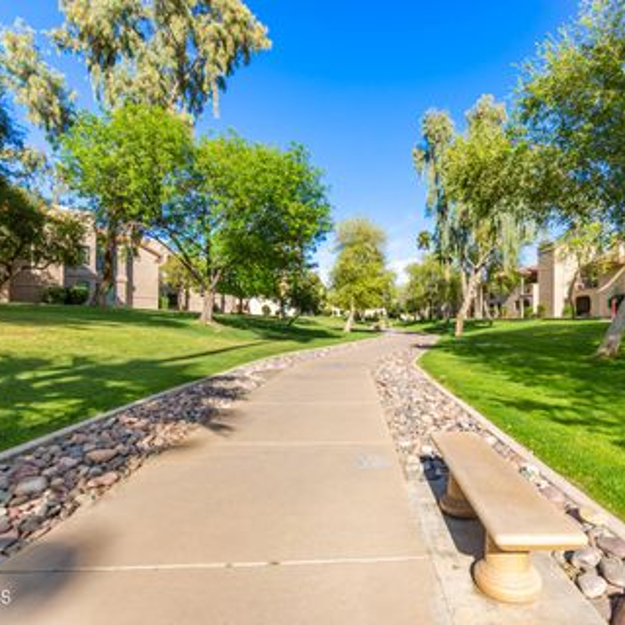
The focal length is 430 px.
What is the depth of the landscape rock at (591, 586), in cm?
262.3
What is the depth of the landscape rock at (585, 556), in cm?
290.6
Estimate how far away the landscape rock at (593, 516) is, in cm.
339.5
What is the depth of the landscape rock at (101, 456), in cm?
461.7
